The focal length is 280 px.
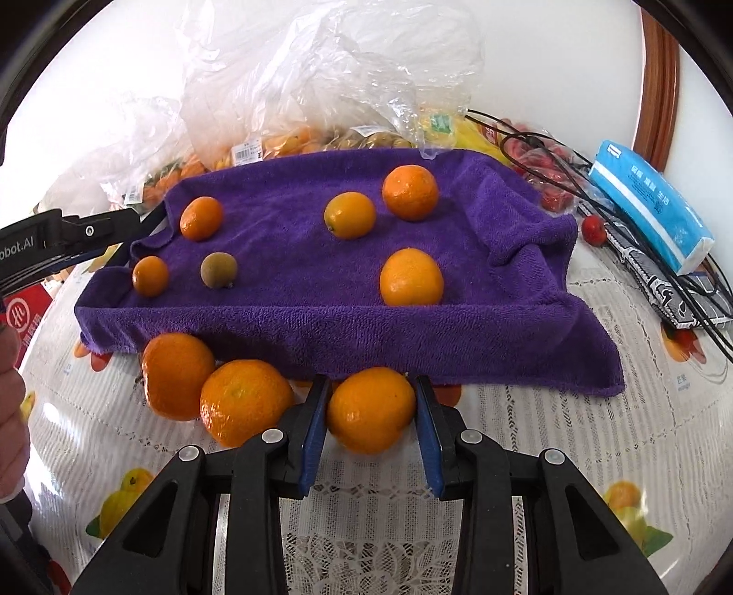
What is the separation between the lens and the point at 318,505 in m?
0.10

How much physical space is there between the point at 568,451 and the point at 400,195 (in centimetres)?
18.9

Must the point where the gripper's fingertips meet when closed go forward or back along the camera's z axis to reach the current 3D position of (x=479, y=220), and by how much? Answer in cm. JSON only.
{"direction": "forward", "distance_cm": 4.8}

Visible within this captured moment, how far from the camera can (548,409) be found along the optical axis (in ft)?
0.37

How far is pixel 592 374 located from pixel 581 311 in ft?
0.13

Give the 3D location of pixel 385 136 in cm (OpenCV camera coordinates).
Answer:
(1.5, -19.6, 27.4)

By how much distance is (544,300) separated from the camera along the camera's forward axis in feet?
0.36

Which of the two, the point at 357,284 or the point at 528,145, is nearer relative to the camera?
the point at 357,284

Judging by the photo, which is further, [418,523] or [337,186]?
[337,186]

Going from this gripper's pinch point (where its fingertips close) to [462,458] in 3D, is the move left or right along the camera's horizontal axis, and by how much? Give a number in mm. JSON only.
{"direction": "right", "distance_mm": 24}

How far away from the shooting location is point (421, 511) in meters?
0.09

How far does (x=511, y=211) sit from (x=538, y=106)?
13.56 inches

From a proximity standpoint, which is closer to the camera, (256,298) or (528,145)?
(256,298)

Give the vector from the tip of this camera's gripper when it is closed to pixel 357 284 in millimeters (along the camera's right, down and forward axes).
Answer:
(-10, -52, 38)

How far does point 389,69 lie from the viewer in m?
0.16

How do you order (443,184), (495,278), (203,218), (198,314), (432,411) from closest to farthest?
1. (432,411)
2. (198,314)
3. (495,278)
4. (203,218)
5. (443,184)

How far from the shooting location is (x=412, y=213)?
0.20m

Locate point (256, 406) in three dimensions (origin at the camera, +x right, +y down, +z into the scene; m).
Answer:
(-0.044, 0.036, 0.096)

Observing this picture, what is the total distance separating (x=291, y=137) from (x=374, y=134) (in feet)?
0.33

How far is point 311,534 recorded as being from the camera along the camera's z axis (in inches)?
3.38

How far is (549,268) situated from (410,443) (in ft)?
0.36

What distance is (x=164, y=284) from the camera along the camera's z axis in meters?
0.17

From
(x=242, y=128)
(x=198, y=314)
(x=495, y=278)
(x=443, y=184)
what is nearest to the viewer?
(x=198, y=314)

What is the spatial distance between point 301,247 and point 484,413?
15.8 centimetres

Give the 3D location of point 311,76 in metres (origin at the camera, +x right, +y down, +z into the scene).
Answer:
(-0.062, -0.242, 0.212)

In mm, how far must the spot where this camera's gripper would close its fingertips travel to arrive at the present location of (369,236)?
112

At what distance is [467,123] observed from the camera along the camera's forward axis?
27.4cm
